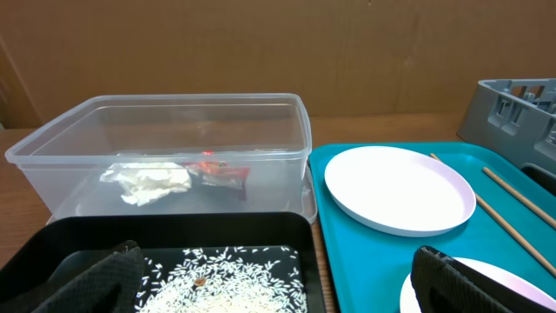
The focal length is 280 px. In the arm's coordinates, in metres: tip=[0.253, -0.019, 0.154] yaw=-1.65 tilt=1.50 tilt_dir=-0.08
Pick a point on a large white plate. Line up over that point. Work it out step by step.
Large white plate: pixel (396, 189)
Spot straight below the gripper: below the image
Error right in the image ≈ 0.162 m
Error up in the image ≈ 0.245 m
Image right, in the arm's axes = (cos(yaw), sin(yaw)) = (cos(-1.65), sin(-1.65)) = (-0.079, -0.997)
Image up, in the arm's axes = (-sin(yaw), cos(yaw)) = (0.997, -0.079)
Move = error right × image right + error up × image up = 0.162 × (-0.079, -0.997) + 0.245 × (0.997, -0.079) = (0.231, -0.181) m
New position = tip + move = (0.253, -0.019) + (0.231, -0.181) = (0.484, -0.200) m
Length of the move = √(0.231² + (-0.181)²) = 0.293 m
Lined up before the move (within 0.02 m)? 0.293 ≥ 0.02, so no
